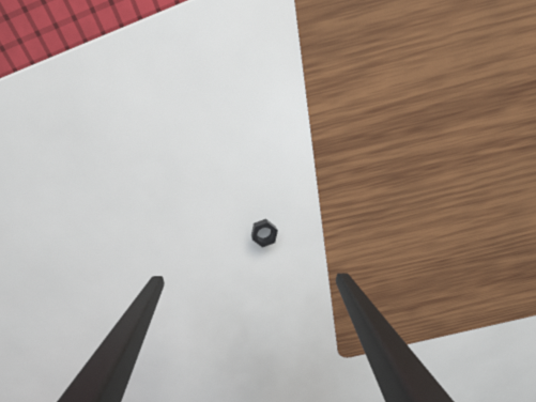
Forward gap along the gripper's pointing direction between gripper tips and the nut?
~7.1 centimeters.

is the gripper right of the nut
(Y/N)
N.

Given the gripper's current pointing direction, how far ahead of the fingertips is the spot at pixel (x=476, y=26)?
~10.7 centimeters.

In which lateral direction, left or right, does the spot at pixel (x=476, y=26) sit relative to the gripper?
Right.

